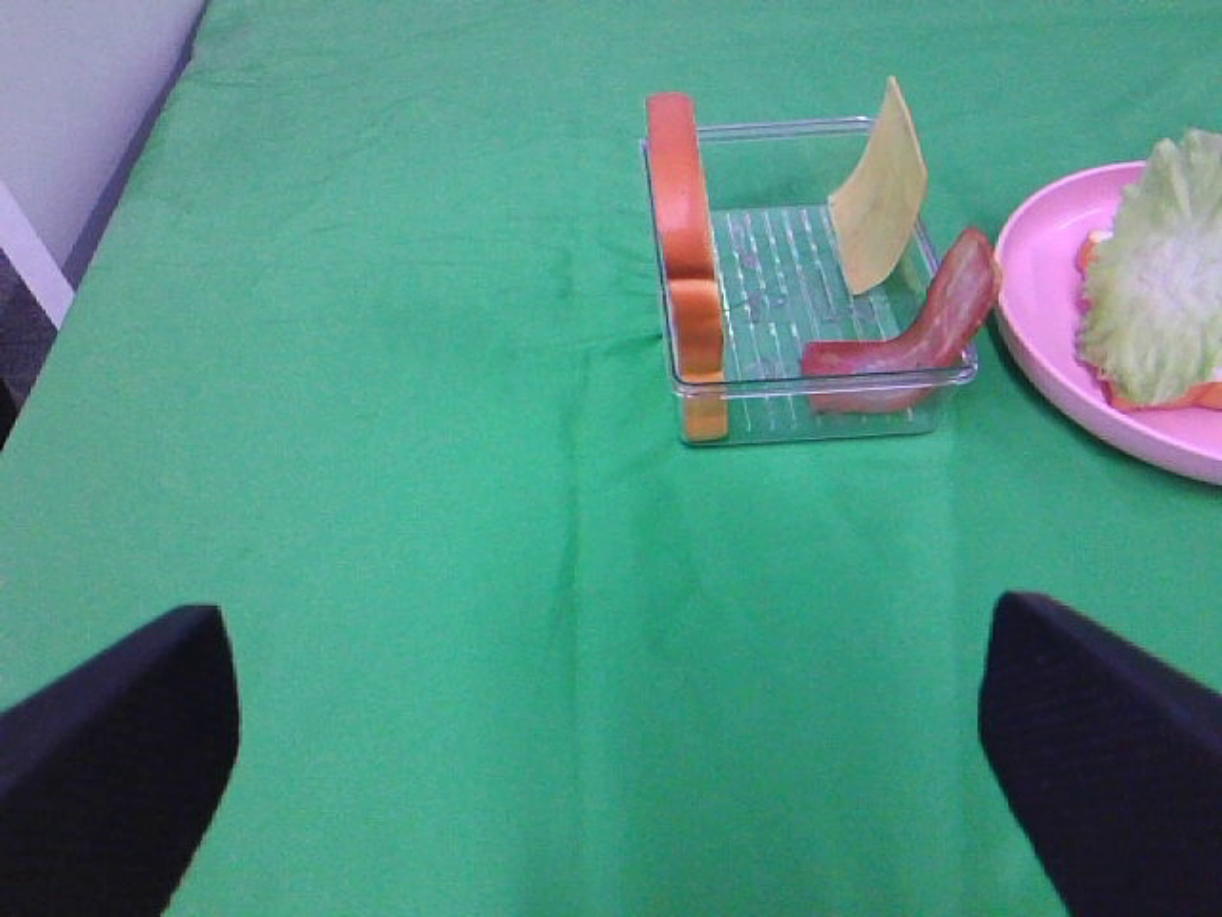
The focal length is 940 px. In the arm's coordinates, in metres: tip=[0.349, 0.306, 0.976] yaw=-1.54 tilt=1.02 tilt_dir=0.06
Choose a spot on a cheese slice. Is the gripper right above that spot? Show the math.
Cheese slice: pixel (875, 205)
Going straight down, the gripper lands: below the picture
Gap right in the picture: about 0.138 m
Gap up in the picture: about 0.340 m
Picture right, in the arm's axes = (cos(yaw), sin(yaw)) = (cos(-1.54), sin(-1.54)) = (0.031, -1.000)
Picture up, in the arm's axes = (-sin(yaw), cos(yaw)) = (1.000, 0.031)
Move = gap right * picture right + gap up * picture up = 0.138 * (0.031, -1.000) + 0.340 * (1.000, 0.031) = (0.344, -0.127) m
Target = tip + move = (0.349, 0.306) + (0.344, -0.127) = (0.693, 0.179) m
Distance to move = sqrt(0.344^2 + (-0.127)^2) = 0.367 m
Lined up (within 0.02 m)? 0.367 >= 0.02, so no
